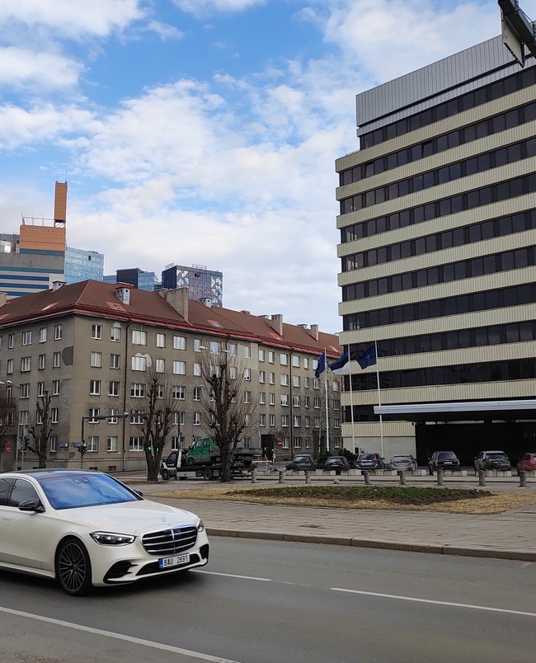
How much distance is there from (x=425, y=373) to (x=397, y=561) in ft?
152

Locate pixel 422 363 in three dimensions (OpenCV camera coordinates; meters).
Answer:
(12.51, 2.57, 55.60)

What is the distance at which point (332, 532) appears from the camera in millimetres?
13514

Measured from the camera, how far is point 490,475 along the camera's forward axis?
3623cm

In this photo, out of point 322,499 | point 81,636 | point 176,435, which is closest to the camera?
point 81,636

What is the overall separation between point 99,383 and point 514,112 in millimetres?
42206

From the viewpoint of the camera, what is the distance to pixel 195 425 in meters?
72.3

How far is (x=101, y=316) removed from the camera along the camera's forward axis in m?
65.1

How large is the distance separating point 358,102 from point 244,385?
32721 millimetres

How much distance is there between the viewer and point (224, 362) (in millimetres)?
46607

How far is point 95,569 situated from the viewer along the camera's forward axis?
25.4 feet

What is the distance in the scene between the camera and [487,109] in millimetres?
52874

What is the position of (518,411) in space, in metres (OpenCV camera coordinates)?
(16.41, 5.27, 45.04)

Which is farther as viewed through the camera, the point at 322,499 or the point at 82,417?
the point at 82,417

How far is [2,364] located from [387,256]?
39.9 m

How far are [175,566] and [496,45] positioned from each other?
176 ft

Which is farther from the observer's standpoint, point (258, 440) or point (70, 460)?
point (258, 440)

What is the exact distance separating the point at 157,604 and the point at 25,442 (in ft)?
200

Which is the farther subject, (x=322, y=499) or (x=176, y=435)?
(x=176, y=435)

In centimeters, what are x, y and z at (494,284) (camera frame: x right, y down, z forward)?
(1700, -356, 5164)

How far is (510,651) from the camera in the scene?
569 centimetres

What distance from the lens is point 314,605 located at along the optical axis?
7.47 metres

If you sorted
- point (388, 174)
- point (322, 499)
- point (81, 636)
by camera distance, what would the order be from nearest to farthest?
point (81, 636) → point (322, 499) → point (388, 174)
